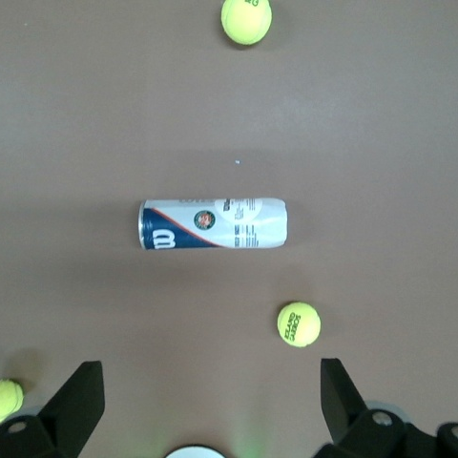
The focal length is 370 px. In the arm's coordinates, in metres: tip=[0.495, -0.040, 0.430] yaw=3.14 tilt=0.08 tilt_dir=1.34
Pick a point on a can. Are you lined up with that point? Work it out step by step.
Can: pixel (195, 223)
Spot straight below the gripper: (231, 223)
Error right in the picture ≈ -0.050 m
Error up in the picture ≈ 0.001 m
Picture right, in the arm's axes = (cos(yaw), sin(yaw)) = (cos(3.14), sin(3.14)) = (-1.000, 0.002)
Picture up, in the arm's axes = (-sin(yaw), cos(yaw)) = (-0.002, -1.000)
Move = error right · picture right + error up · picture up = -0.050 · (-1.000, 0.002) + 0.001 · (-0.002, -1.000) = (0.050, -0.001) m
New position = tip + move = (0.495, -0.040) + (0.050, -0.001) = (0.545, -0.041) m
Distance to move = √(0.050² + (-0.001)²) = 0.050 m
Lined up (within 0.02 m)? 0.050 ≥ 0.02, so no
